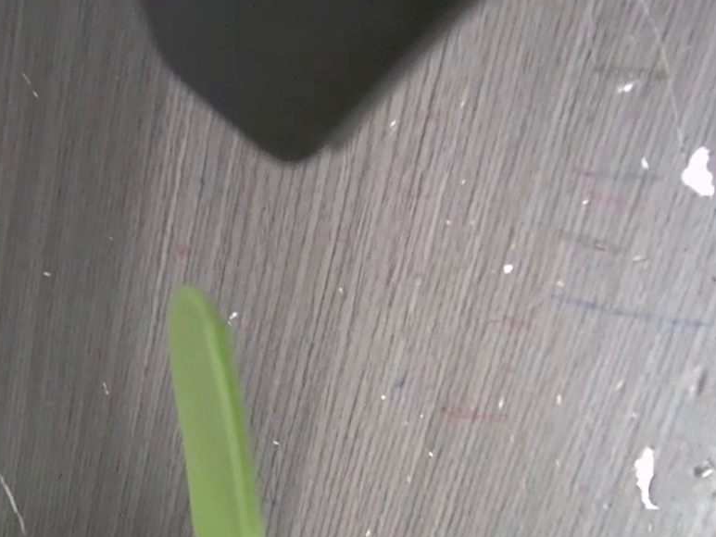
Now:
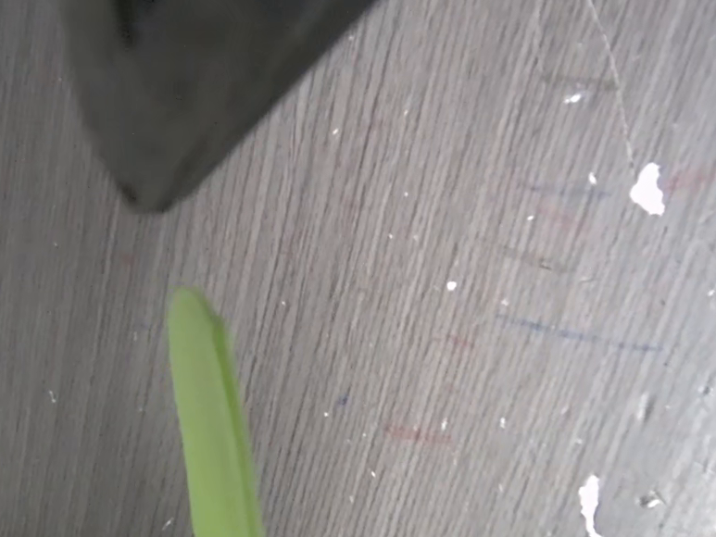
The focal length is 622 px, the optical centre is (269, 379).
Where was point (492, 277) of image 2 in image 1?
[548, 259]
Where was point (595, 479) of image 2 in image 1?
[650, 451]
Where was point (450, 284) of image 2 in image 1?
[507, 267]
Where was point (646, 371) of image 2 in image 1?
[699, 346]
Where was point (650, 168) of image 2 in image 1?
[701, 152]
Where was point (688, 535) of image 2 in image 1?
out of view
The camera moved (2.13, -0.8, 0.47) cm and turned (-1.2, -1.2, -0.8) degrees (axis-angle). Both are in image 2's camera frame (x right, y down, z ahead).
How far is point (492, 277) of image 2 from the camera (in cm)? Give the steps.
Same point in image 1: (548, 259)
Lens distortion: small, but non-square pixels can throw off triangulation
Depth ≈ 16.1 cm
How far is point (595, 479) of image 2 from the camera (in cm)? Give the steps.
Same point in image 1: (650, 451)
Lens distortion: small
With the camera's turn undone = (650, 451) rotated by (1.2, 1.2, 0.8) degrees = (666, 444)
Disparity in x = 666 - 595 = 71 px
Pixels from centre = 666 - 269 = 397 px
Depth = (focal length × move right - pixels from centre × move ahead) / disparity = (622 × 2.13 - 397 × 0.47) / 71 = (1324.86 - 186.59) / 71 = 1138.27 / 71 = 16.0 cm
